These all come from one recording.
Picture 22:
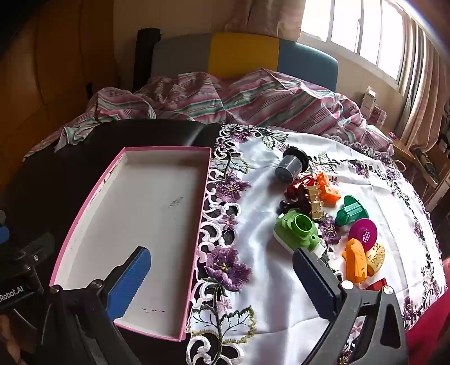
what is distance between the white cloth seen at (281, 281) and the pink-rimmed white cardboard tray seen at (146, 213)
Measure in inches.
8.1 inches
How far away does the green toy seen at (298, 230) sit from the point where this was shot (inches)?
7.7 inches
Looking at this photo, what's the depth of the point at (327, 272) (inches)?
2.8 inches
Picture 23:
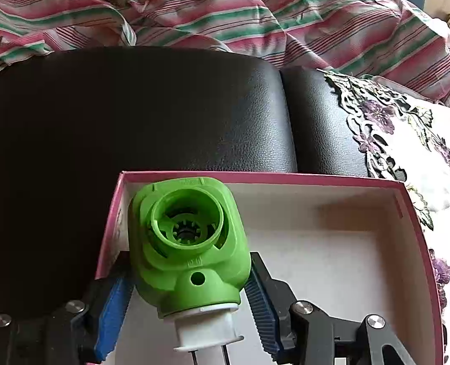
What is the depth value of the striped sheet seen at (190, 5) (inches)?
15.5 inches
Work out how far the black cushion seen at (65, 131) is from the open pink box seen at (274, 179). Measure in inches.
7.2 inches
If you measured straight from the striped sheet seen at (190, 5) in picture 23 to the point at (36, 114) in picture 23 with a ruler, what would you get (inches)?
13.7 inches
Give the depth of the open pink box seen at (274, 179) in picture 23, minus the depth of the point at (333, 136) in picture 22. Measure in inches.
-13.0 inches
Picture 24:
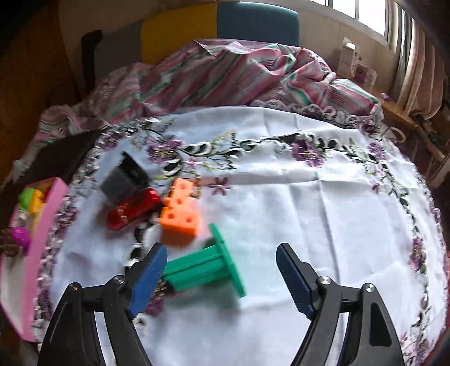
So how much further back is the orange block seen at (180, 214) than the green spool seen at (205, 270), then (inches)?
1.8 inches
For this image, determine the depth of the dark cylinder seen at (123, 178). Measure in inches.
7.3 inches
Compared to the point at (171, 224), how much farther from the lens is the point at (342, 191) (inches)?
1.2 inches
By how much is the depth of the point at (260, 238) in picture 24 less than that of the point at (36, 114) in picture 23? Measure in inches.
1.1 inches
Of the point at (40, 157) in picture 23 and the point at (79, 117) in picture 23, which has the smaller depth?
the point at (40, 157) in picture 23
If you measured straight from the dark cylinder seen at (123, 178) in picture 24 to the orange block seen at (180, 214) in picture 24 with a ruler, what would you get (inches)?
3.3 inches
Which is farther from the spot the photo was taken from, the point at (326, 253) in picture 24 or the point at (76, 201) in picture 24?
the point at (76, 201) in picture 24
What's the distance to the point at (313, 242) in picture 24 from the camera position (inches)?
6.7 inches
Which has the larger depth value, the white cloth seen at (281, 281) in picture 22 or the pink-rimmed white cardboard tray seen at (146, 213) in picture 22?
the pink-rimmed white cardboard tray
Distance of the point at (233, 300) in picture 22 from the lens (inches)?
6.6 inches
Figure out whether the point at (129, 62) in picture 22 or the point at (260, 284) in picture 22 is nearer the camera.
the point at (260, 284) in picture 22
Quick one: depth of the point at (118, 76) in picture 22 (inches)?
40.0 inches
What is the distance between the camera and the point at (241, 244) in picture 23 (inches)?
4.0 inches
